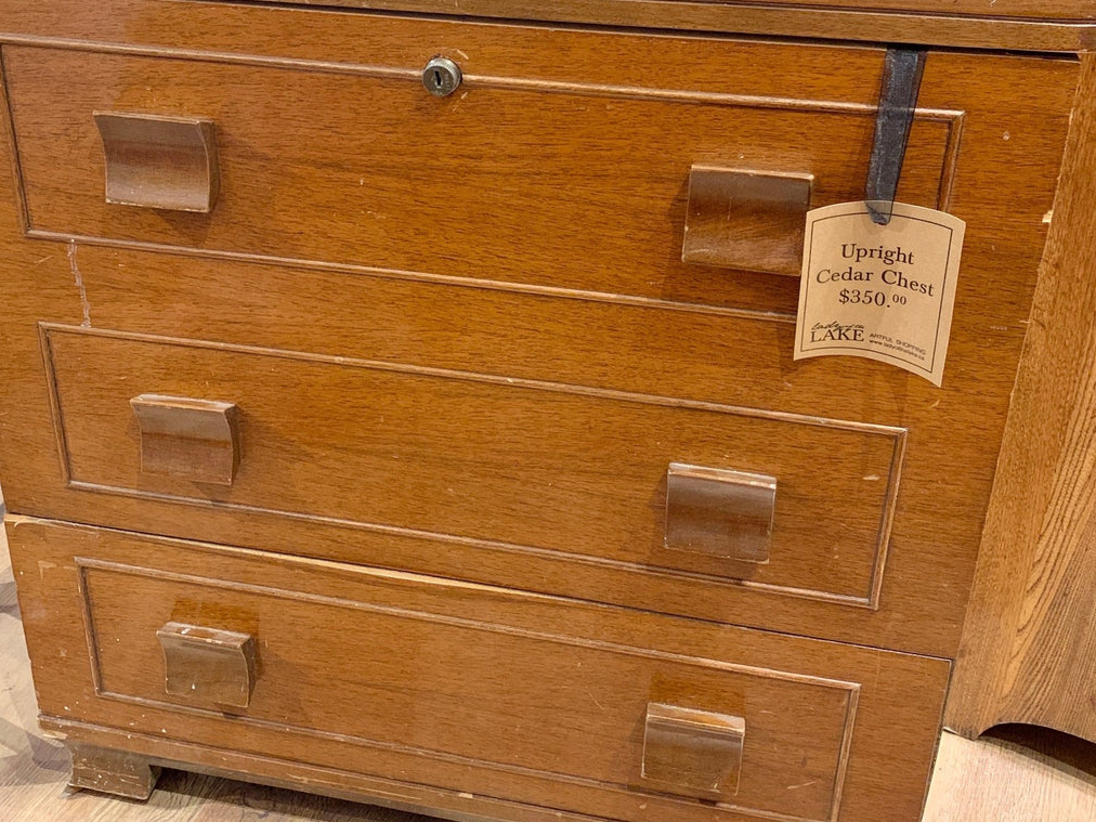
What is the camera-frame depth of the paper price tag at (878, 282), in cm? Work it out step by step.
Edge pixels: (894, 202), (871, 359)
True size across the line of sight: about 10.3 cm
Apparent size = sqrt((894 - 871)^2 + (359 - 202)^2) = 159 px
Focal length: about 1250 px
Depth = focal length * true size / apparent size = 1250 * 10.3 / 159 = 81.0 cm
